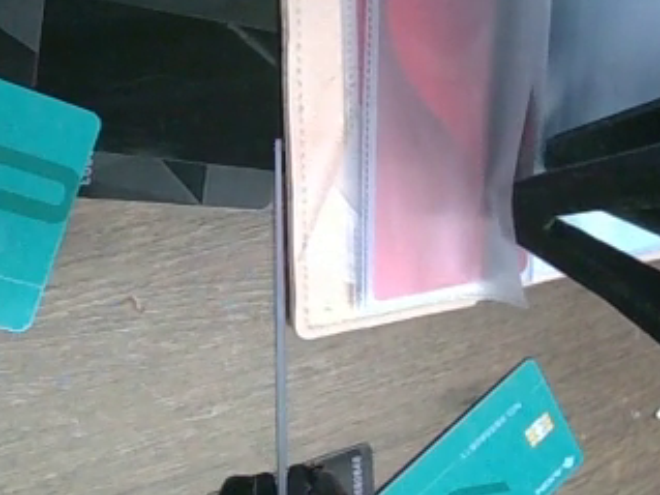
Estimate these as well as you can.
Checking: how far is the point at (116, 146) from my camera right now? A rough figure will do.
19 cm
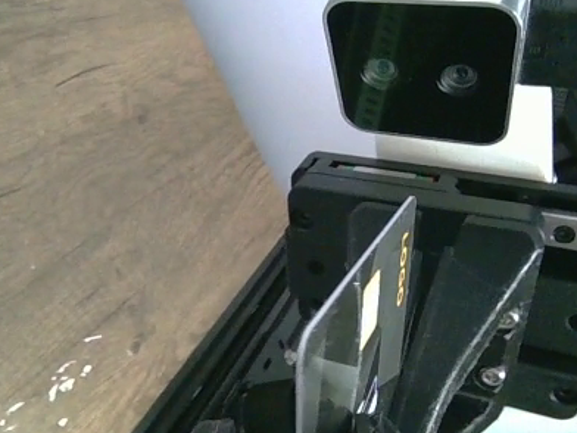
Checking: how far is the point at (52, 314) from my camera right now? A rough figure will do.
40 cm
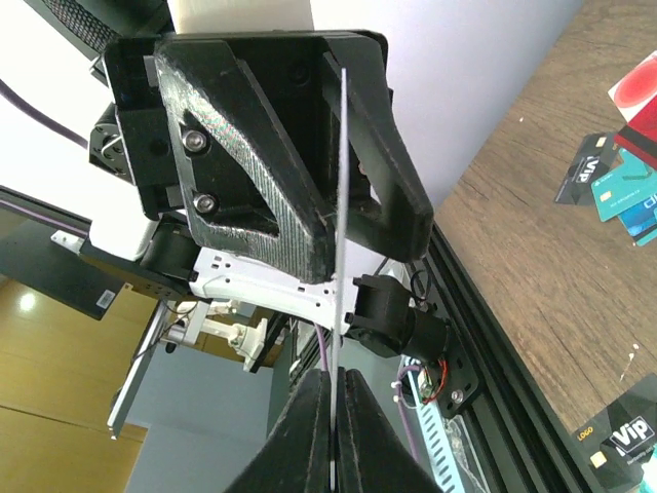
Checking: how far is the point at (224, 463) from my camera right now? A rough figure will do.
325 cm
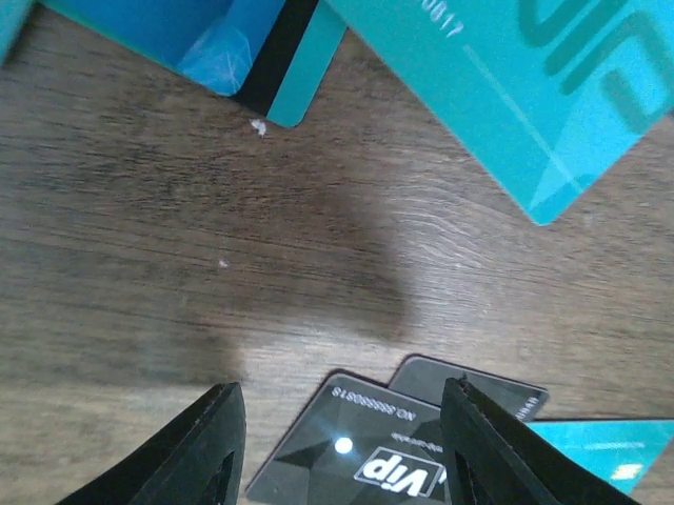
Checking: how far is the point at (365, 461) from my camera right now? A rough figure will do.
13 cm
